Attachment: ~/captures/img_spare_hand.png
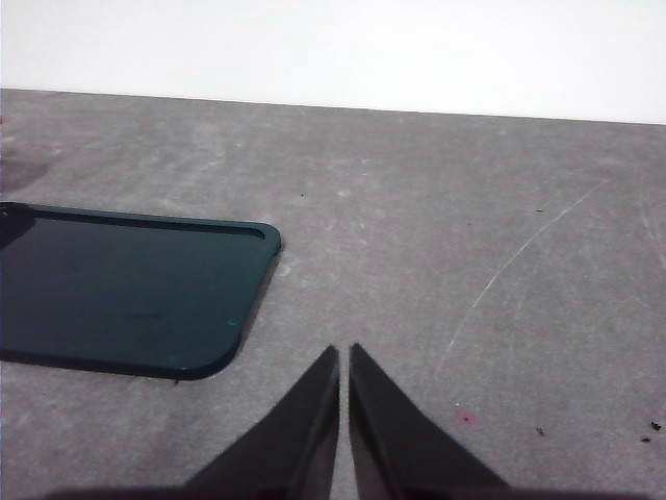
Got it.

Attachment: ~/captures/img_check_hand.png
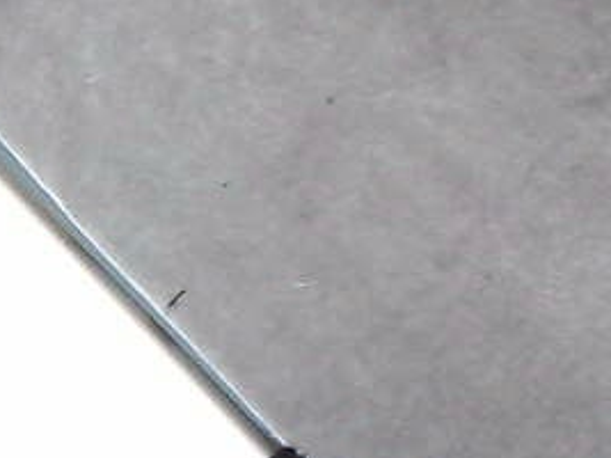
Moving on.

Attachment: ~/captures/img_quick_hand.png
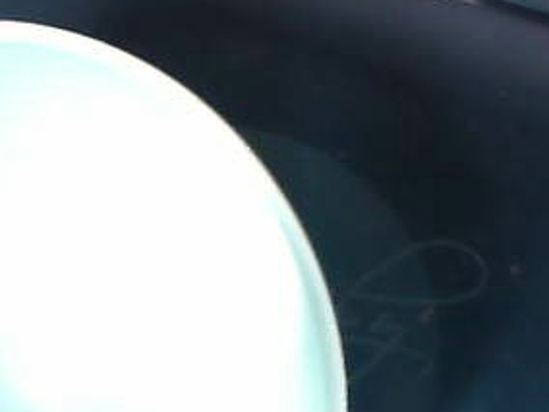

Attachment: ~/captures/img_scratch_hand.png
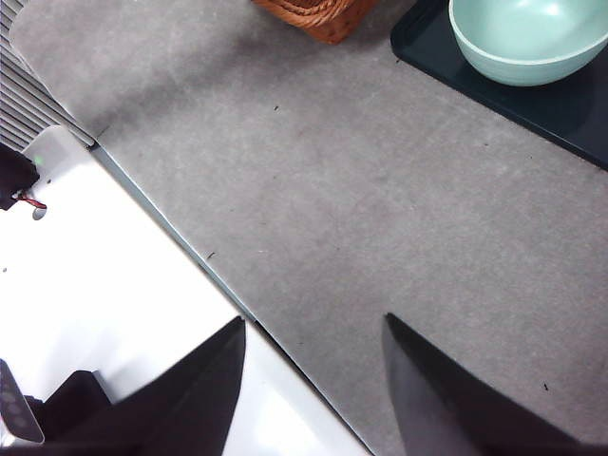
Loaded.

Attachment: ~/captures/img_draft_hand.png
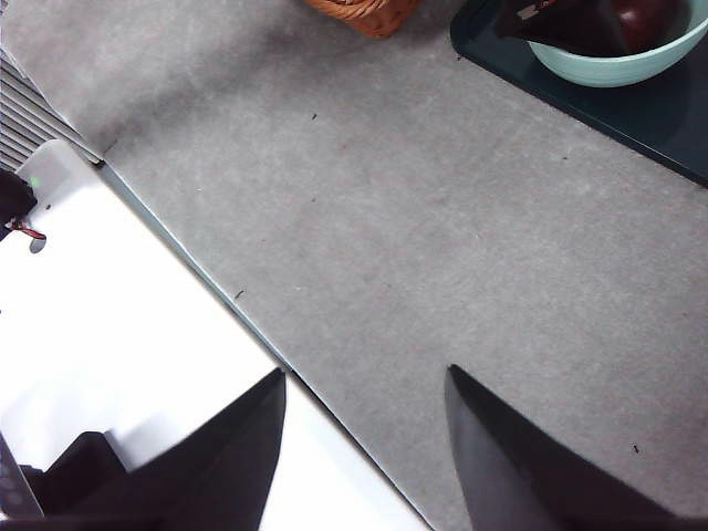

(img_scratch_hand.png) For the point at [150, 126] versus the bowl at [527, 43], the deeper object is the point at [150, 126].
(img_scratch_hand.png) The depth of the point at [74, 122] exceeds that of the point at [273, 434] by 204 millimetres.
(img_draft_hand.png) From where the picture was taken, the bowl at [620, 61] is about 284 millimetres away.
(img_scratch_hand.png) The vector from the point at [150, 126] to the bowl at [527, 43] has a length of 376 millimetres.
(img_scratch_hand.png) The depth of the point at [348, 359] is 315 millimetres.
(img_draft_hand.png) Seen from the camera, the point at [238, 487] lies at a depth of 90 millimetres.
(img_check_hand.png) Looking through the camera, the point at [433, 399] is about 331 millimetres away.
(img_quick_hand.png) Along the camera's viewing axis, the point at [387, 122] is 178 millimetres out.
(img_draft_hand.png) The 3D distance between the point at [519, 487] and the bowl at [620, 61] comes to 283 millimetres.
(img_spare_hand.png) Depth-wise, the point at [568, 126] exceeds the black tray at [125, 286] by 313 millimetres.
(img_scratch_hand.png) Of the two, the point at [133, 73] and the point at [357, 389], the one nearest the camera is the point at [357, 389].
